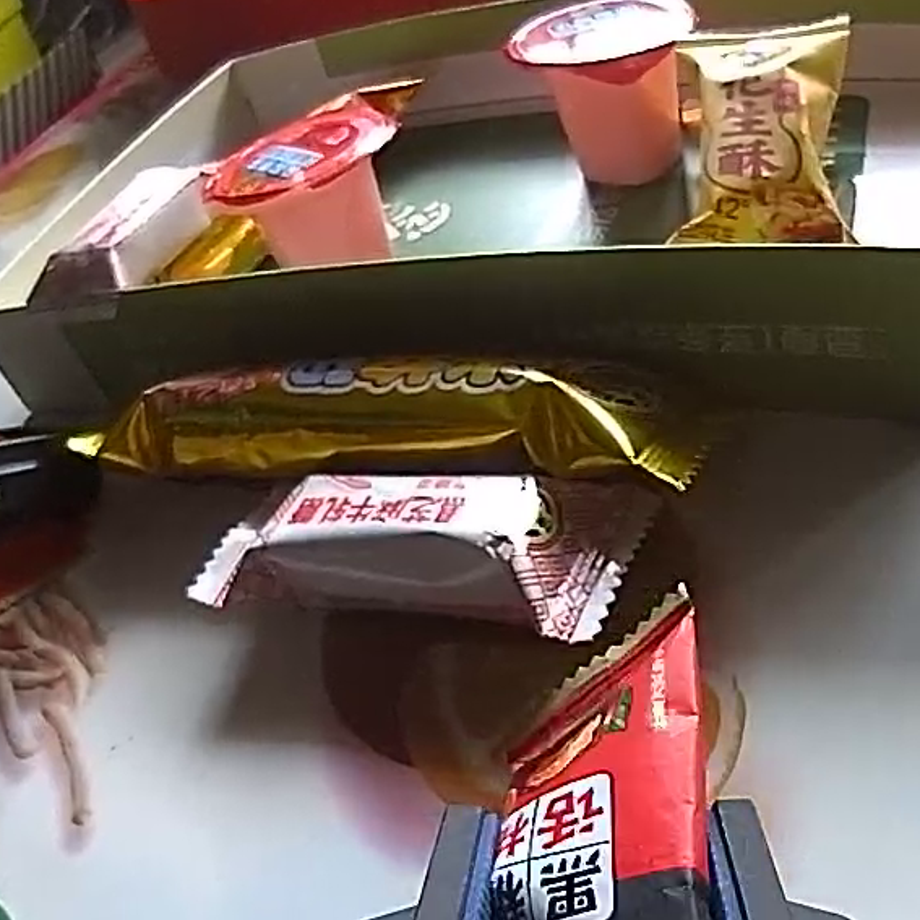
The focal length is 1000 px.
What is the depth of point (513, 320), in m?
0.176
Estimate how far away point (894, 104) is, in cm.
24.4
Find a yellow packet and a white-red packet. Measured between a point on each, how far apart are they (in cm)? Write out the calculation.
Yellow packet: at (768, 88), depth ≈ 17.7 cm
White-red packet: at (515, 549), depth ≈ 15.0 cm
Gap in the image plane ≈ 10.2 cm
Depth gap = 17.7 - 15.0 = 2.7 cm
Total distance = √(gap in the image plane² + depth gap²) = √(10.2² + 2.7²) = 10.6 cm
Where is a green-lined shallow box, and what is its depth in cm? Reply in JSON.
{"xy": [515, 257], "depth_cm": 16.5}
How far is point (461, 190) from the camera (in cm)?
26.0
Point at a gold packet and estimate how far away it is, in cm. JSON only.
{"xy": [362, 411], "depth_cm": 17.3}
